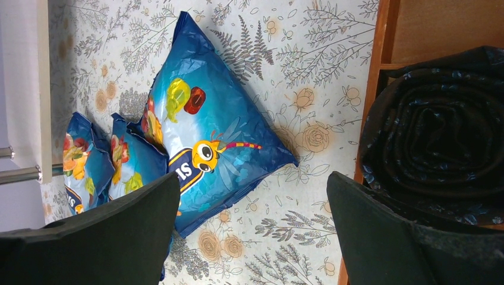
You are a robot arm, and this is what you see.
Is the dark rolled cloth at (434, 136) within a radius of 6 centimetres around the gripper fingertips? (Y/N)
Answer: N
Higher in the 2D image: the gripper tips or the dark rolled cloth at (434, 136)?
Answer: the dark rolled cloth at (434, 136)
